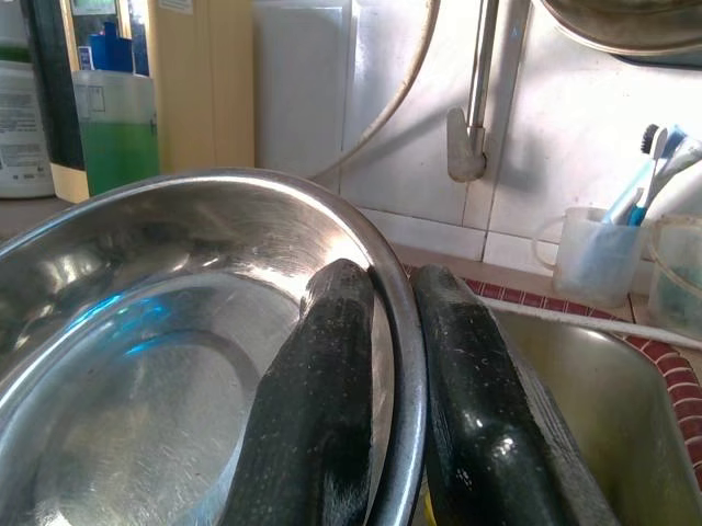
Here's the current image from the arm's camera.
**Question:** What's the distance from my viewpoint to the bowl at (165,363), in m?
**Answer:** Along the camera's viewing axis, the bowl at (165,363) is 0.15 metres out.

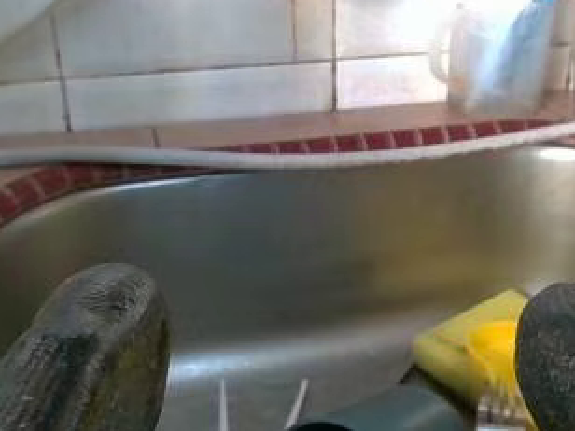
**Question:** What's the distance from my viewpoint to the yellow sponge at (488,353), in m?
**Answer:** Along the camera's viewing axis, the yellow sponge at (488,353) is 0.43 metres out.

